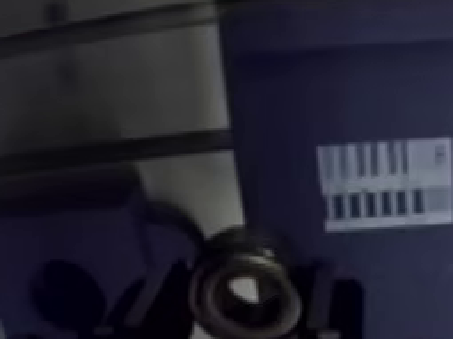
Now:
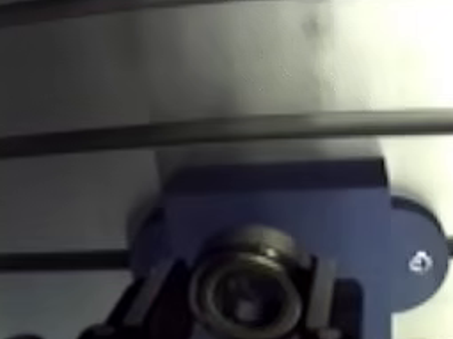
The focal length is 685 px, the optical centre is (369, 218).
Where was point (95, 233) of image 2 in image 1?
out of view
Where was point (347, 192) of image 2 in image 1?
[94, 213]
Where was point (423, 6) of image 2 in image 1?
[150, 44]
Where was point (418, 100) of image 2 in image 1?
[159, 127]
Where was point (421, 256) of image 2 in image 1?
hidden
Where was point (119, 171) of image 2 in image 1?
out of view
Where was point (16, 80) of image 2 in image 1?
out of view
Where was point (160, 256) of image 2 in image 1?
out of view
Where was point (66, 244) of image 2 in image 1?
out of view
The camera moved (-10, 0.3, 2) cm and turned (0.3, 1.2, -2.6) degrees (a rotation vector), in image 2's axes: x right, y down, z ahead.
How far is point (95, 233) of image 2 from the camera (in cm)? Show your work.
In image 1: out of view, so can't triangulate
Estimated depth ≈ 24.8 cm
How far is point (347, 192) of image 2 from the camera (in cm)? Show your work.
In image 1: (94, 213)
Lens distortion: too large to triangulate
Estimated depth ≈ 21.8 cm
